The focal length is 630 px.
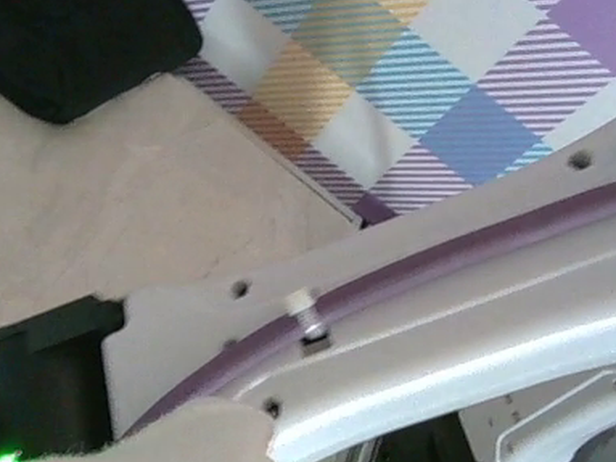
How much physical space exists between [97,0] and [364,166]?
330 mm

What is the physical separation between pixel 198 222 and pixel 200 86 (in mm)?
218

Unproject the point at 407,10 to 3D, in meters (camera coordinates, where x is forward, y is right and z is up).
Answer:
(0.618, 0.094, 0.209)

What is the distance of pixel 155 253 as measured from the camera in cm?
51.3

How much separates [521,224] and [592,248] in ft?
0.06

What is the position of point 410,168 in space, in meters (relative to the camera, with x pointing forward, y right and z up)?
(0.713, 0.113, 0.069)

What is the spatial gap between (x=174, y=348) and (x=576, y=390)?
216 mm

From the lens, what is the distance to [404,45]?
25.14 inches

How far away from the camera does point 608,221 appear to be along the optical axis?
0.16 metres

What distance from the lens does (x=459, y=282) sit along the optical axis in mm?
160

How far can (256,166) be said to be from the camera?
25.39 inches

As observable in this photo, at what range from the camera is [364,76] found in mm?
671

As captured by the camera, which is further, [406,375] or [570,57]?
[570,57]

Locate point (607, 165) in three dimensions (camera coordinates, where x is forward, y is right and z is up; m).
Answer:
(0.163, 0.075, 0.016)

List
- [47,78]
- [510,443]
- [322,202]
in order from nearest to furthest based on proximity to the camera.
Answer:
[510,443]
[47,78]
[322,202]

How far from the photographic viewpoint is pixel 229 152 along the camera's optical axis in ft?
2.08

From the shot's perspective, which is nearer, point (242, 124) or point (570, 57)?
point (570, 57)

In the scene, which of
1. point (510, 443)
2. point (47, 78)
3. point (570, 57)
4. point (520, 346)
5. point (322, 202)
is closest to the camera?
point (520, 346)

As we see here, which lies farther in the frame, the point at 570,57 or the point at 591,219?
the point at 570,57

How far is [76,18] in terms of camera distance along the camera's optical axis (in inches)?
21.71

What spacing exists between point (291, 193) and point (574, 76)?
0.941 feet

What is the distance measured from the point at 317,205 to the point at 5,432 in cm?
50.7

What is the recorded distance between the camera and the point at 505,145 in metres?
0.66
